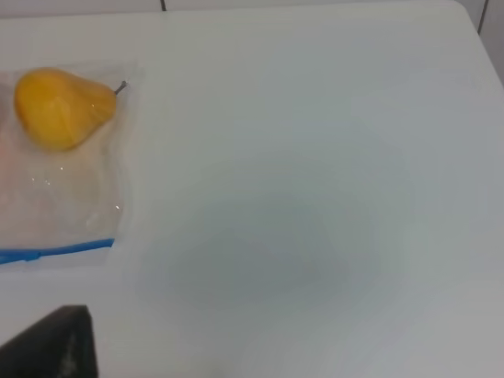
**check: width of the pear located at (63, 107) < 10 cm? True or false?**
true

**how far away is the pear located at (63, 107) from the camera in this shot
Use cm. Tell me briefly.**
Close to 46.1 cm.

